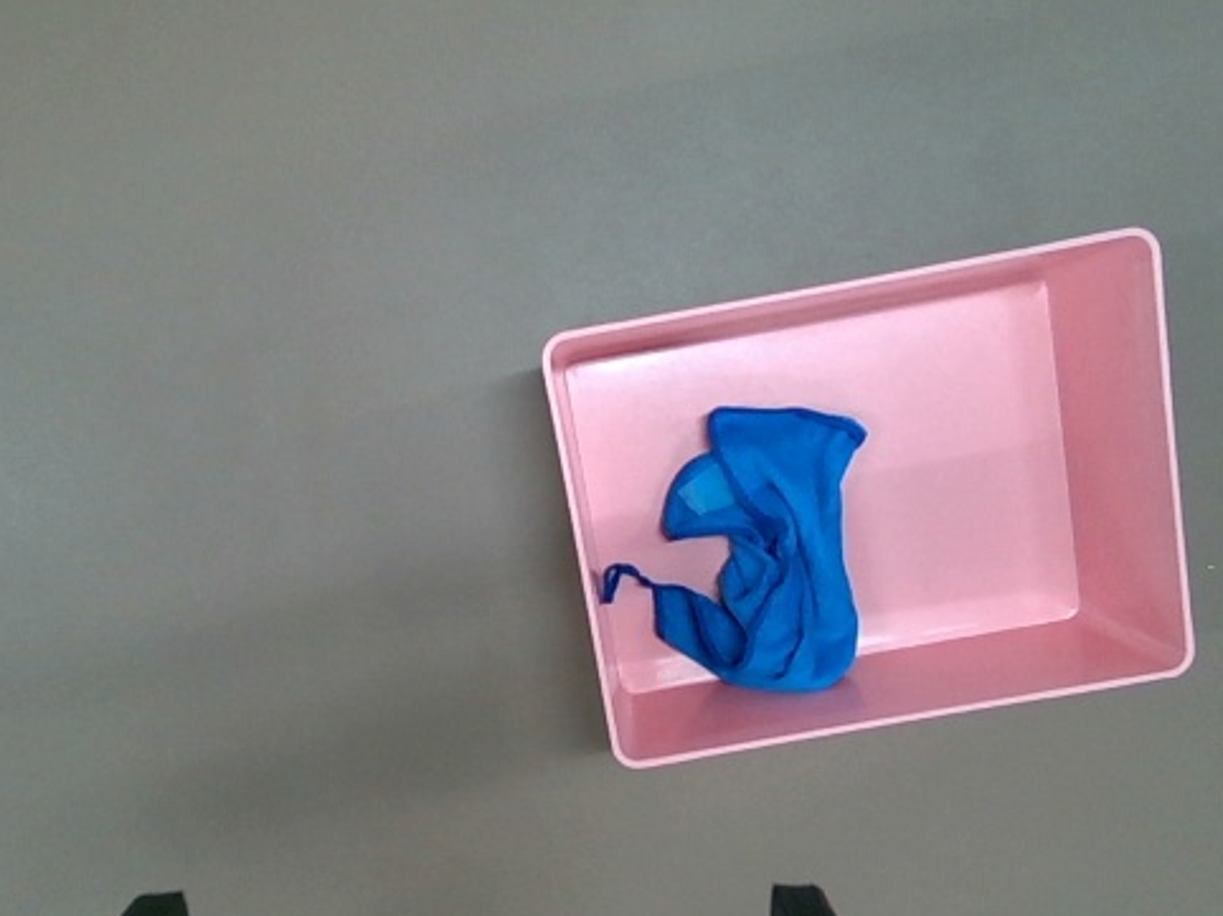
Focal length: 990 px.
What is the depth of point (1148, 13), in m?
0.570
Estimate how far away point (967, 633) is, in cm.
63.4
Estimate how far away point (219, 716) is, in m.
0.653
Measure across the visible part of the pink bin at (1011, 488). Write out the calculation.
Actual size ~ 33.6 cm
Edge pixels: (579, 554), (1174, 448)
Apparent size = sqrt((1174 - 579)**2 + (554 - 448)**2) = 604 px
